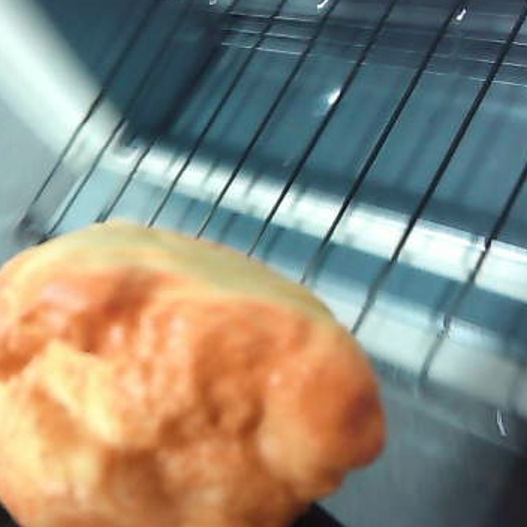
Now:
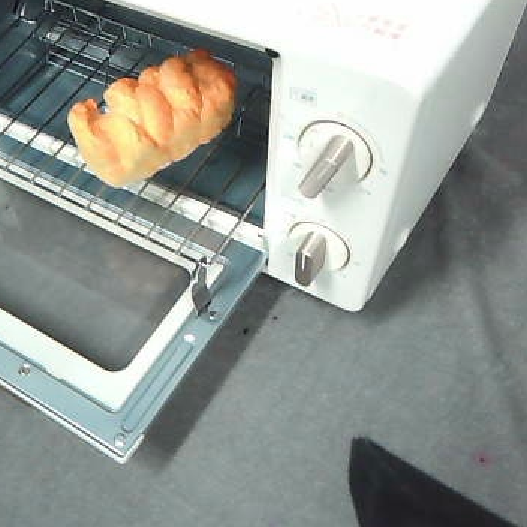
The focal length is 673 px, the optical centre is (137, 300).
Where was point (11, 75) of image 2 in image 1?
[169, 82]
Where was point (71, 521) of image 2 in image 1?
out of view
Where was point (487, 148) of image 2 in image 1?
out of view
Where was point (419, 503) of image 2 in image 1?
on the gripper
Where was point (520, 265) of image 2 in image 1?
out of view
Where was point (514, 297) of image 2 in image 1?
out of view
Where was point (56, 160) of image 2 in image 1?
[262, 214]
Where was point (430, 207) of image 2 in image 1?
out of view
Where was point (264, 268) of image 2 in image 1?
out of view
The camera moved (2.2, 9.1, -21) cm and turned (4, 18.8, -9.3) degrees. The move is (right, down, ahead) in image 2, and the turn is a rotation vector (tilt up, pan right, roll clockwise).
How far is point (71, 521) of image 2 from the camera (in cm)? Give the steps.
In image 1: out of view, so can't triangulate
Depth by eye ~ 39.8 cm
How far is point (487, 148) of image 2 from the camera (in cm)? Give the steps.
In image 1: out of view, so can't triangulate
Depth by eye ~ 51.0 cm
